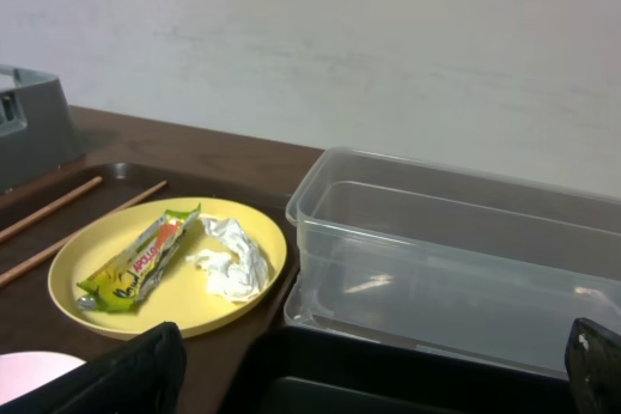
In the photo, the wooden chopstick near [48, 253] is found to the left of the gripper.
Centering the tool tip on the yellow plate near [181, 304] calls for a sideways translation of fifteen centimetres left.
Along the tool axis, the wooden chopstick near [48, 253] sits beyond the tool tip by twenty-two centimetres.
